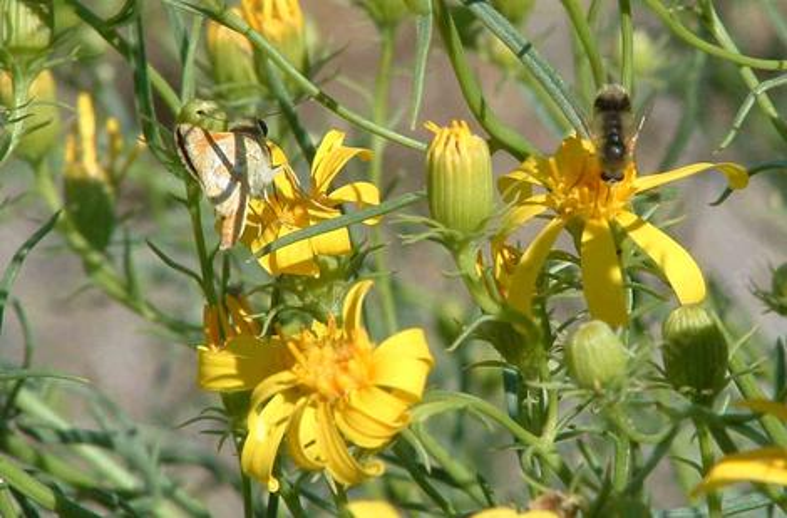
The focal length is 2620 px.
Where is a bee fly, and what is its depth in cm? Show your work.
Position in the image: (613, 131)
Endpoints: (612, 84), (615, 181)
Apparent span = sqrt((615 - 612)**2 + (181 - 84)**2) = 97 px
Real span ~ 1.2 cm
Distance from the camera = focal length * real span / apparent span = 2620 * 1.2 / 97 = 32.4 cm
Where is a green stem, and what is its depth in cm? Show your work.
Position in the image: (375, 173)
Endpoints: (382, 25), (389, 331)
Apparent span = sqrt((389 - 382)**2 + (331 - 25)**2) = 306 px
Real span ~ 4.6 cm
Distance from the camera = focal length * real span / apparent span = 2620 * 4.6 / 306 = 39.4 cm
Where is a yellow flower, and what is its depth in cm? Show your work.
Position in the image: (596, 225)
Endpoints: (504, 196), (699, 269)
Apparent span = sqrt((699 - 504)**2 + (269 - 196)**2) = 208 px
Real span ~ 2.5 cm
Distance from the camera = focal length * real span / apparent span = 2620 * 2.5 / 208 = 31.5 cm
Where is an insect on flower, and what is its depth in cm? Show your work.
Position in the image: (228, 170)
Endpoints: (215, 131), (241, 232)
Apparent span = sqrt((241 - 215)**2 + (232 - 131)**2) = 104 px
Real span ~ 1.2 cm
Distance from the camera = focal length * real span / apparent span = 2620 * 1.2 / 104 = 30.2 cm
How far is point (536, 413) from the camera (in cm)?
31.5
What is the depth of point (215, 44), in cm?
38.9
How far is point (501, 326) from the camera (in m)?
0.309
